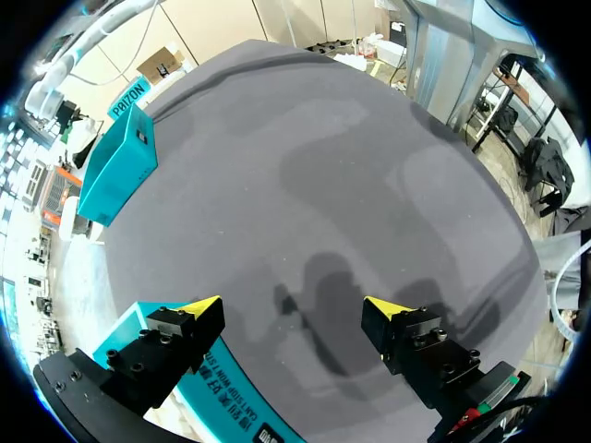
What's the distance to the point at (225, 119) from the camera position? No need to be exact. Answer in a sentence.
Answer:
Along the camera's viewing axis, the point at (225, 119) is 44 cm out.
How far is the point at (208, 196) from the point at (291, 347)? No need to be exact. Answer in a sentence.
Answer:
The estimated distance from the point at (291, 347) to the point at (208, 196) is 32 cm.
Where along the depth axis is the point at (263, 68), counting from the camera? No need to be exact. Answer in a sentence.
Answer:
The camera sees the point at (263, 68) at a depth of 50 cm.
Tell me if the point at (311, 160) is beyond 17 cm from the camera.
Answer:
Yes
Camera-wise, the point at (291, 347) or the point at (208, 196), which is closer? Answer in a sentence.
Answer:
Measured from the camera, the closer of the point at (291, 347) and the point at (208, 196) is the point at (291, 347).
Between the point at (359, 288) and the point at (247, 147), which is further from where the shot was taken? Answer in a sentence.
Answer:
Between the point at (247, 147) and the point at (359, 288), the more distant from the lens is the point at (247, 147).
Taking depth into account, what's the distance between the point at (247, 147) and the point at (359, 288)? No need to be exact. Answer in a sentence.
Answer:
The direct distance between the point at (247, 147) and the point at (359, 288) works out to 35 cm.
